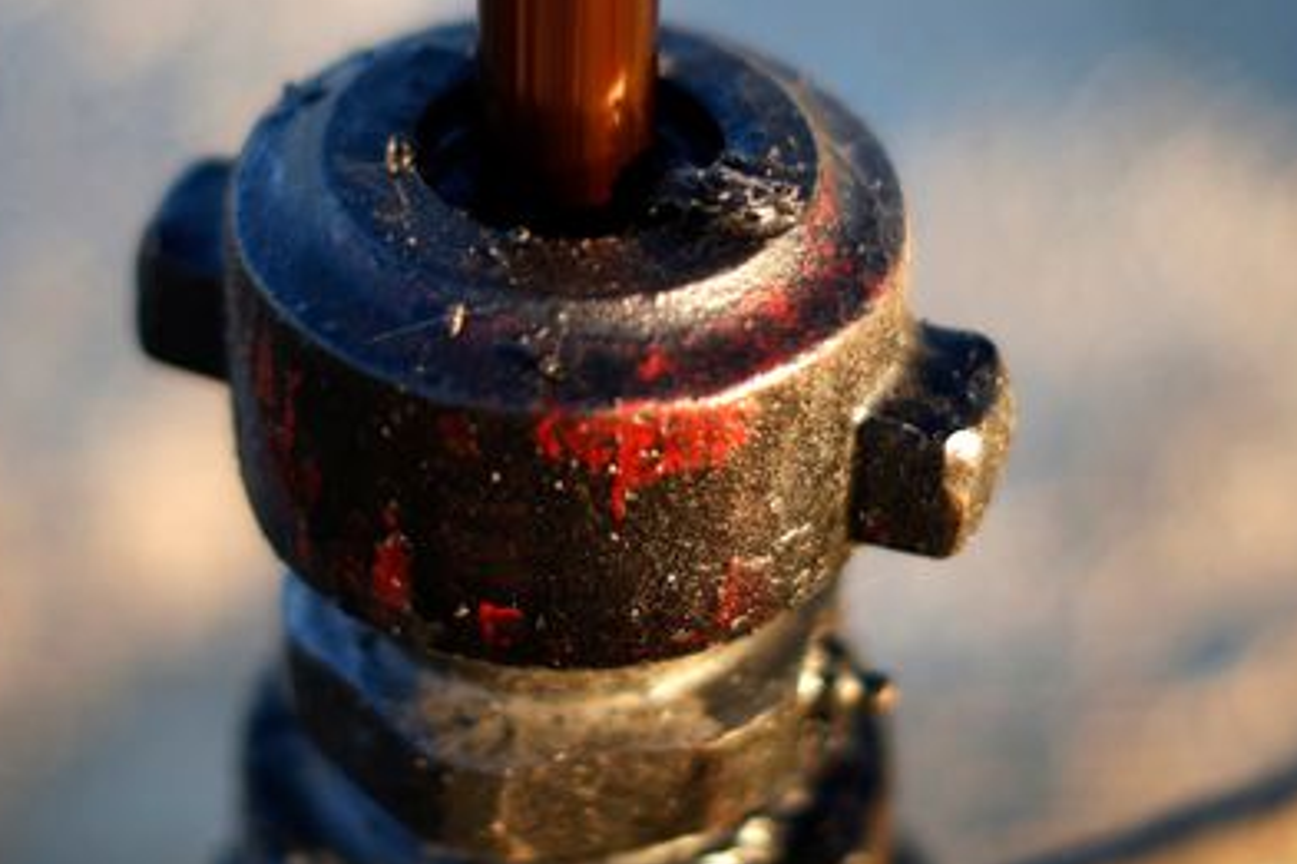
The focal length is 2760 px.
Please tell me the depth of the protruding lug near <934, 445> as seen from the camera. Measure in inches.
20.4 in.

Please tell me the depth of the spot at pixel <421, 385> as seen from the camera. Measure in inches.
19.6 in.

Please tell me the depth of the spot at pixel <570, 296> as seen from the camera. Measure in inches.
20.1 in.

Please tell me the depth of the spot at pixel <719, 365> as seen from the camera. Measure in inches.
19.8 in.

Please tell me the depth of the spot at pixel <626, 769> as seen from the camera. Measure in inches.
22.0 in.

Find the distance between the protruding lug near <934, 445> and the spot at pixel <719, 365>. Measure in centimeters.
4.6 cm.

